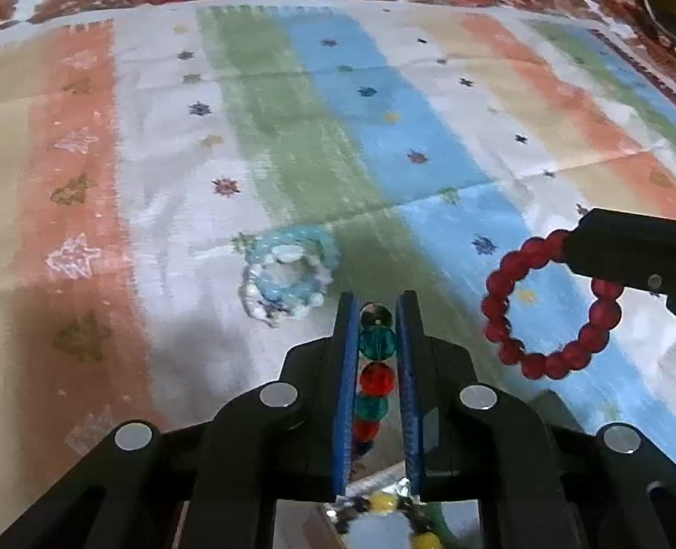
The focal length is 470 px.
Q: Give the depth of the spot at pixel (238, 292) relative to the camera. Measure in millimeters.
A: The camera is 322 mm from the spot at pixel (238, 292).
Q: Estimate the camera's range to the spot at pixel (3, 354). Measure in millimeters.
A: Around 251 mm.
Q: How far do you reckon the spot at pixel (414, 73) is from the spot at pixel (238, 292), in millimeters?
A: 383 mm
Q: How distant is the spot at pixel (512, 432) from the spot at pixel (31, 337), in millimeters?
A: Roughly 304 mm.
